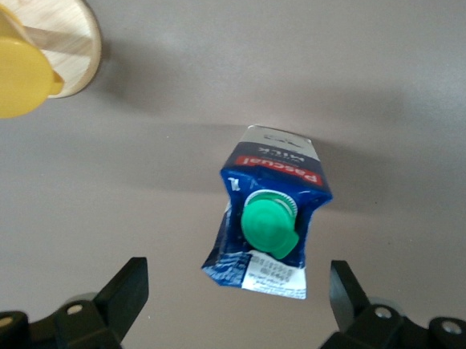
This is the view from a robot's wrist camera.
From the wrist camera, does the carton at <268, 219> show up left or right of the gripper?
Right.
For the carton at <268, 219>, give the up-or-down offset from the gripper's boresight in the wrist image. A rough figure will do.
Up by 3cm.
